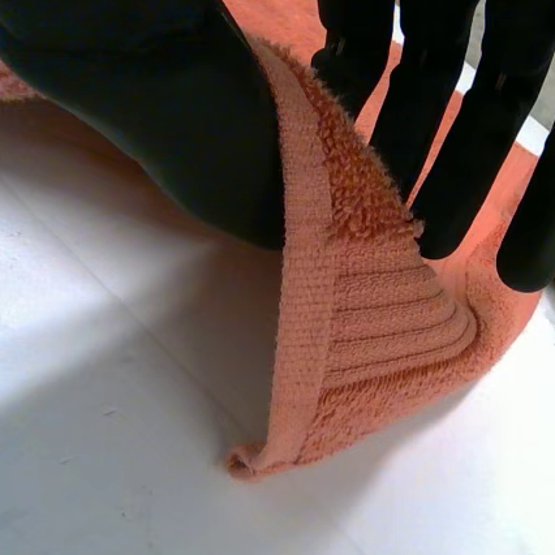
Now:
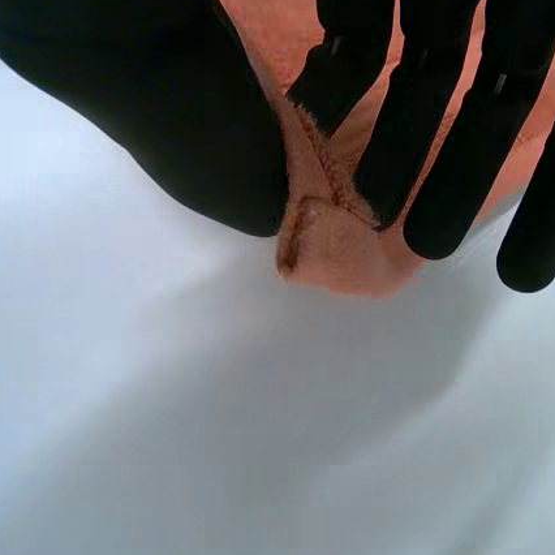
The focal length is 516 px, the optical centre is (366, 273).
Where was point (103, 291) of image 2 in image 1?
out of view
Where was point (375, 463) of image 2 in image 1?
out of view
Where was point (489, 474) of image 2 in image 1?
out of view
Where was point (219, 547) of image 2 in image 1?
out of view
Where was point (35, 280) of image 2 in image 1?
out of view
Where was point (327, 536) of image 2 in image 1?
out of view
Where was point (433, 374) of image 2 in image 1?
out of view
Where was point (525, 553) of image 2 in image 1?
out of view
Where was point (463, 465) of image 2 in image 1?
out of view
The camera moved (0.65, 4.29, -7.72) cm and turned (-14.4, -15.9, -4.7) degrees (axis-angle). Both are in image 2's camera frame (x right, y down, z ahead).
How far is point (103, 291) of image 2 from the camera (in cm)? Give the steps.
In image 1: out of view, so can't triangulate
Depth by eye ≈ 18.8 cm
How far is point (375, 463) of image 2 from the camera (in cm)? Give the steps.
In image 1: out of view, so can't triangulate
Depth by eye ≈ 19.8 cm
